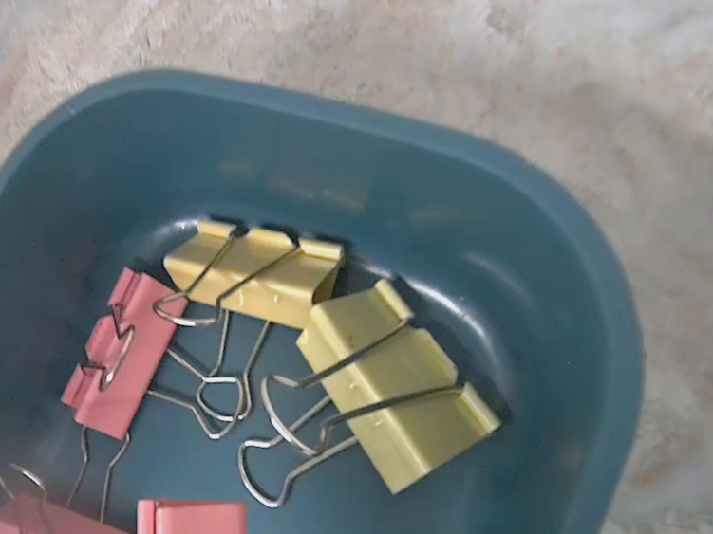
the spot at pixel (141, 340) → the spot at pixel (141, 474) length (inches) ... 1.6
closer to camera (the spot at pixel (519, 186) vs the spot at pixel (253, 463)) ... spot at pixel (519, 186)
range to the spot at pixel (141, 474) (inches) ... 7.8
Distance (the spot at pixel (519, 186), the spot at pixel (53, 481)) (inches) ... 6.5
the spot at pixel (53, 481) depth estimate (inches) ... 7.8
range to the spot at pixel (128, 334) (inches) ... 7.7
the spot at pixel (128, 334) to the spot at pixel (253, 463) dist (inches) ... 2.2
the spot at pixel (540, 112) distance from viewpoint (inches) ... 8.7
